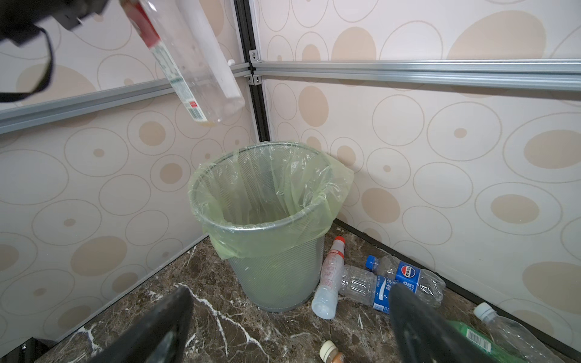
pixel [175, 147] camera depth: 0.563m
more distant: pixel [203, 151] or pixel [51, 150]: pixel [203, 151]
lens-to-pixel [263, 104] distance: 0.698m
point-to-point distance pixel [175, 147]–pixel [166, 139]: 0.030m
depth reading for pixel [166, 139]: 0.541m
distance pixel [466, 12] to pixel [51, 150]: 0.752m
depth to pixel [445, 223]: 0.459m
